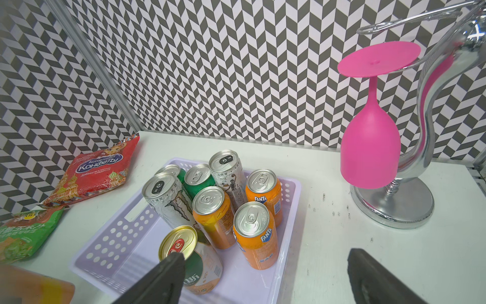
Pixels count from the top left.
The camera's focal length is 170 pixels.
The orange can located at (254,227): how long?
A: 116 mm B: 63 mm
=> A
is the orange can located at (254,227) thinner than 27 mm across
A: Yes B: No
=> B
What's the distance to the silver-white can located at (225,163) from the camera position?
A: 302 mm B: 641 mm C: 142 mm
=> A
